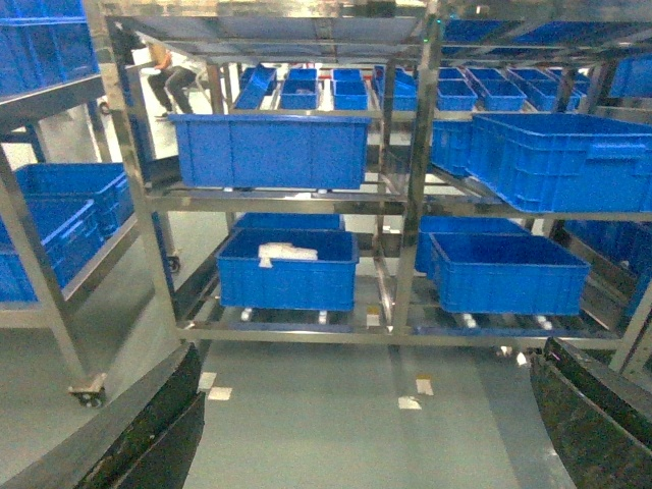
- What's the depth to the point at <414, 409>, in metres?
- ~1.279 m
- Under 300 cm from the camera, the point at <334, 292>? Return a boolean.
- true
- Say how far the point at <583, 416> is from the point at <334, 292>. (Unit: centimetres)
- ~116.2 cm
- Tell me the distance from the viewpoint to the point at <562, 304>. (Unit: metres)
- ~1.253 m
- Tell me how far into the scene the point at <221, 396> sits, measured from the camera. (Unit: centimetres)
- ~130.6 cm
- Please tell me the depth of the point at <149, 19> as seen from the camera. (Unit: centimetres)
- ~84.3 cm
